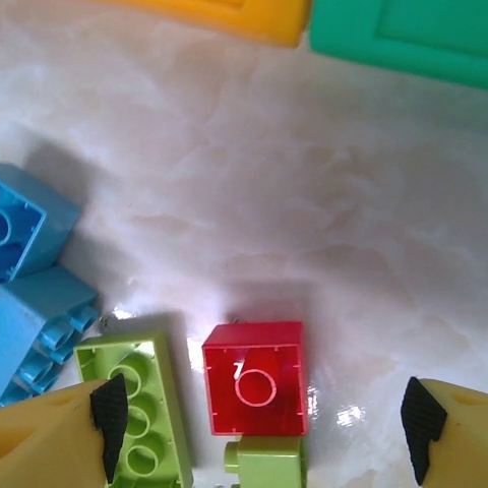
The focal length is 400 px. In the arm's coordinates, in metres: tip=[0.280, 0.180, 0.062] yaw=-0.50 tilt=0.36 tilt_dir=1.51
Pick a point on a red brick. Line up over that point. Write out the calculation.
Red brick: at (253, 378)
Where the gripper would land: (279, 343)
Gap right in the picture ≈ -0.009 m
Gap up in the picture ≈ -0.011 m
Picture right, in the arm's axes = (cos(yaw), sin(yaw)) = (cos(-0.50), sin(-0.50)) = (0.878, -0.479)
Picture up, in the arm's axes = (-sin(yaw), cos(yaw)) = (0.479, 0.878)
Move = gap right * picture right + gap up * picture up = -0.009 * (0.878, -0.479) + (-0.011) * (0.479, 0.878) = (-0.013, -0.005) m
Target = tip + move = (0.280, 0.180) + (-0.013, -0.005) = (0.267, 0.175) m
Length of the move = sqrt((-0.013)^2 + (-0.005)^2) = 0.014 m
Lined up before the move (within 0.02 m)? 0.014 < 0.02, so yes
